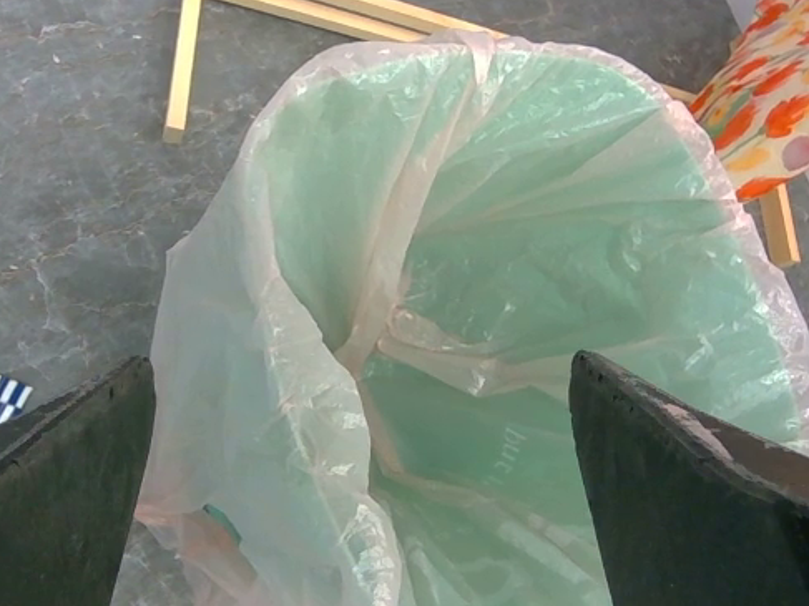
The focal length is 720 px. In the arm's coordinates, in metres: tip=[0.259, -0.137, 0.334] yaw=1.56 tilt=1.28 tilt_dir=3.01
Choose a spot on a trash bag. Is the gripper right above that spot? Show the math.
Trash bag: pixel (477, 219)
Going straight down, the gripper lands at: (274, 425)
Gap right in the image ≈ 0.133 m
Gap up in the image ≈ 0.135 m
Image right, in the arm's axes = (cos(yaw), sin(yaw)) = (cos(1.56), sin(1.56)) = (0.011, 1.000)
Image up, in the arm's axes = (-sin(yaw), cos(yaw)) = (-1.000, 0.011)
Move = gap right × image right + gap up × image up = 0.133 × (0.011, 1.000) + 0.135 × (-1.000, 0.011) = (-0.134, 0.134) m
Goal = tip + move = (0.259, -0.137) + (-0.134, 0.134) = (0.125, -0.003) m
Distance to move = √((-0.134)² + 0.134²) = 0.190 m
Lined up (within 0.02 m)? 0.190 ≥ 0.02, so no
